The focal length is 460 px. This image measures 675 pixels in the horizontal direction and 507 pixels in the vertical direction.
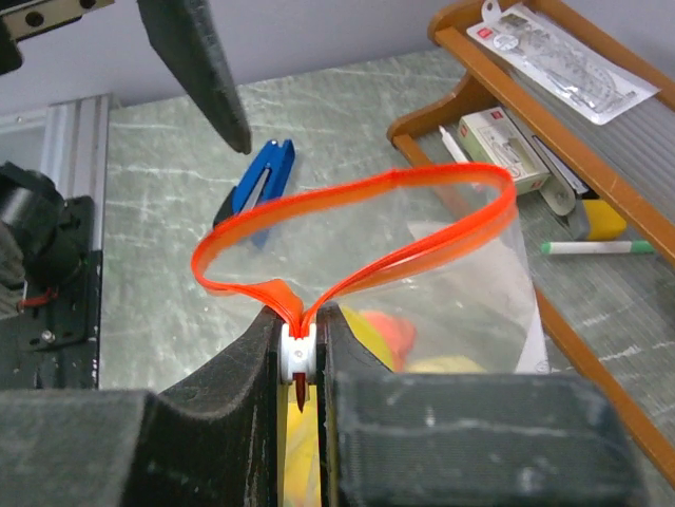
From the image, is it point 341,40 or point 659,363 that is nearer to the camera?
point 659,363

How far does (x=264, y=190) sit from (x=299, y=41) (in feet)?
0.865

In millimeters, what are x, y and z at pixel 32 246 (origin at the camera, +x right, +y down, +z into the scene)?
(-295, -7, 429)

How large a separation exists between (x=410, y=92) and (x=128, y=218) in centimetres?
42.5

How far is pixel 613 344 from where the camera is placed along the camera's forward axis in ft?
1.542

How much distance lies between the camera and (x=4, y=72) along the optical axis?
0.527 feet

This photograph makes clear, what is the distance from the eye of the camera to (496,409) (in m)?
0.033

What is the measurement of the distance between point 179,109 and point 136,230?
0.211m

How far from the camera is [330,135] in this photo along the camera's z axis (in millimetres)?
626

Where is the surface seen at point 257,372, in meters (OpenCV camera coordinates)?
(-0.015, 0.022, 0.084)

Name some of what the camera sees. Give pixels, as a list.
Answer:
- thin red-orange plastic zipper (344, 196)

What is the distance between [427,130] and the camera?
601 millimetres

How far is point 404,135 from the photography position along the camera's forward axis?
1.936 ft

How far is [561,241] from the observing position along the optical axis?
0.527m

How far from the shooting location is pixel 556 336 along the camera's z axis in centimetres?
46.0

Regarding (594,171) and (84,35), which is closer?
(594,171)

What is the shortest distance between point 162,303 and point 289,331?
431 millimetres

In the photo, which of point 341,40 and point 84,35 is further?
point 341,40
